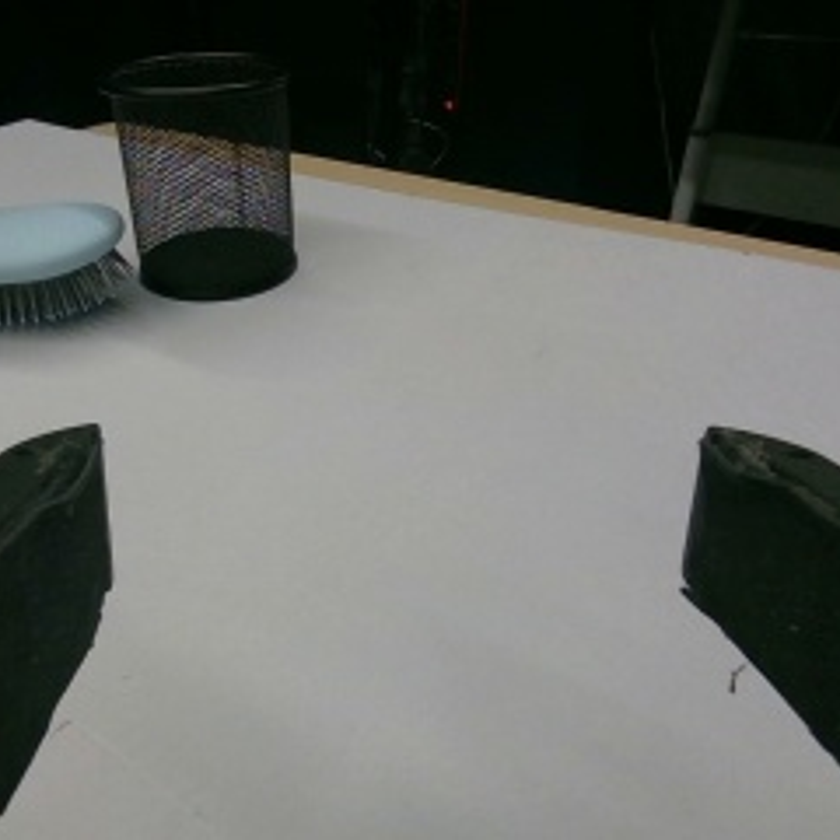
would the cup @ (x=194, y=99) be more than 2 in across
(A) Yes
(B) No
(A)
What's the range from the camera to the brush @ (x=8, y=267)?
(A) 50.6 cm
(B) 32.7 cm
(B)
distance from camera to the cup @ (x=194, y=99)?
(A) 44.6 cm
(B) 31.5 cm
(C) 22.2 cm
(B)
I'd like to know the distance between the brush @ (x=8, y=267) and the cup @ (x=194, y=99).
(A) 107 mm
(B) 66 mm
(A)
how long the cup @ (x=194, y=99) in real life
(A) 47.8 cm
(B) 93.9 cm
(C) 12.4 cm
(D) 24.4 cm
(C)
